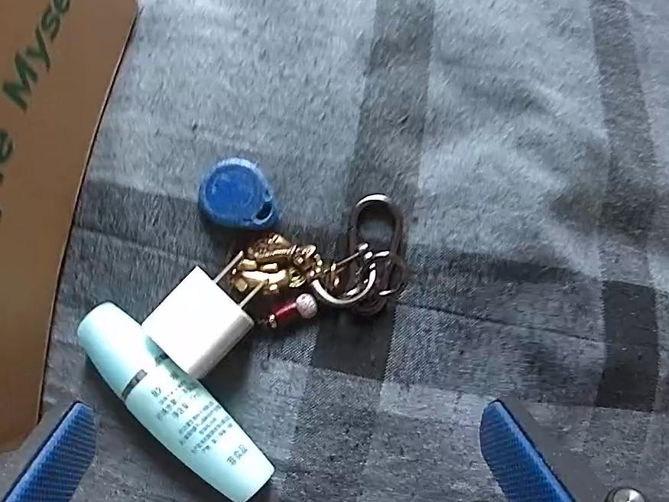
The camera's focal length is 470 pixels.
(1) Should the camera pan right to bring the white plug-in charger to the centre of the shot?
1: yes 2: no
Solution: 2
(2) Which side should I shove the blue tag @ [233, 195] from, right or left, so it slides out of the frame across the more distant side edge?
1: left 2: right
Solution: 1
